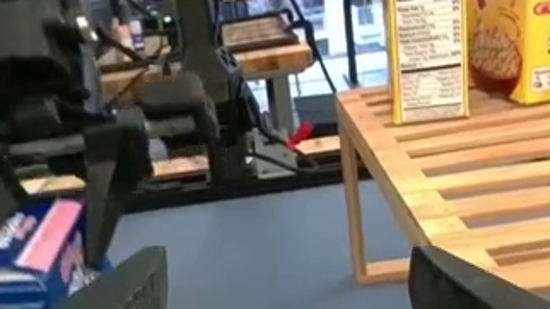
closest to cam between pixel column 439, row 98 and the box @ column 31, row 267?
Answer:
the box @ column 31, row 267
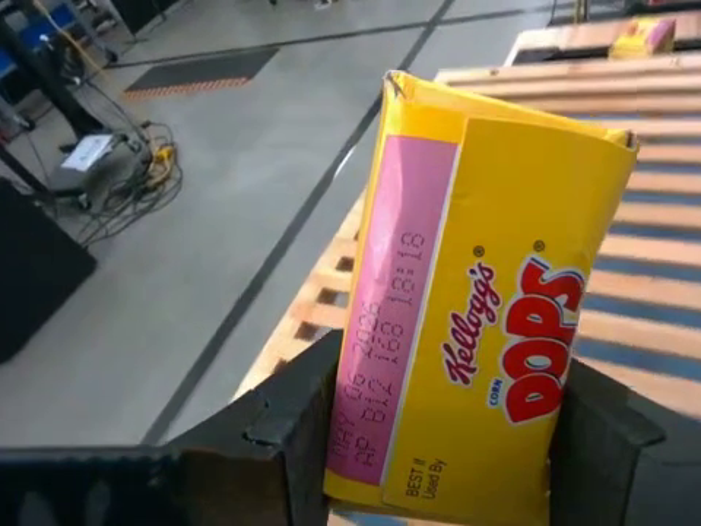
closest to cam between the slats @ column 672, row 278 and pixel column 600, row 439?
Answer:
pixel column 600, row 439
